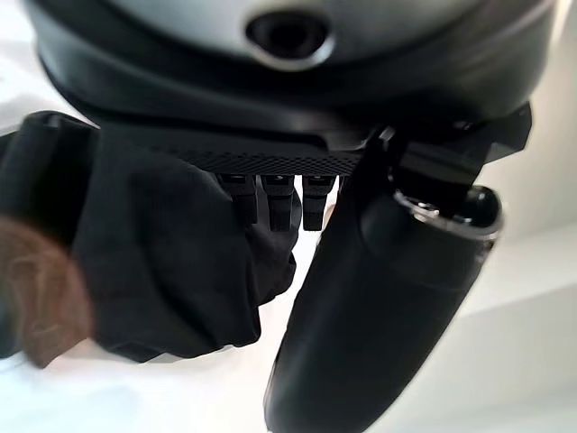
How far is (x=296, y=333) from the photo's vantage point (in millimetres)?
76

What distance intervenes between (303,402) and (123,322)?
9.3cm

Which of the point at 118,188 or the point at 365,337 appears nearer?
the point at 365,337

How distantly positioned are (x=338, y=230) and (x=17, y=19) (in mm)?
219

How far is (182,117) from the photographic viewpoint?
0.056 meters

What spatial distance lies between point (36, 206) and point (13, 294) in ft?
0.128

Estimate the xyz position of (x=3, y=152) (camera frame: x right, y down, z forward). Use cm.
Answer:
(-13.1, -3.3, 11.8)

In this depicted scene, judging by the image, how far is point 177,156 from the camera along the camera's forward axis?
73mm

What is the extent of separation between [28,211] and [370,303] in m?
0.147

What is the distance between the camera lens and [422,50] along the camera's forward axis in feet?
0.136

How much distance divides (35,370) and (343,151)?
0.181 m

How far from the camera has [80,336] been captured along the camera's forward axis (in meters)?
0.126

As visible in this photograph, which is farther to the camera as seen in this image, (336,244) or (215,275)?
(215,275)

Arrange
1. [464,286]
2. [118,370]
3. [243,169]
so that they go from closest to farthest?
[464,286], [243,169], [118,370]

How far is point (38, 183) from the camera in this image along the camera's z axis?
0.119m

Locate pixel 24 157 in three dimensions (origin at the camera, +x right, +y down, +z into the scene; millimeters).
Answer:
(-121, -30, 118)

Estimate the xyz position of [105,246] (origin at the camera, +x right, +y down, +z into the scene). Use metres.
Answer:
(-0.082, 0.008, 0.114)

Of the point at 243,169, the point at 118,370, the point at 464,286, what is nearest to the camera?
the point at 464,286

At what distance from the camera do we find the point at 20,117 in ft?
0.473

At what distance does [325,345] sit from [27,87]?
206 mm

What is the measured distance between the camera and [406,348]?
2.54 inches

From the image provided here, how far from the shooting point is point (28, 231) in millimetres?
117

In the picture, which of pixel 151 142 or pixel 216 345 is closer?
pixel 151 142
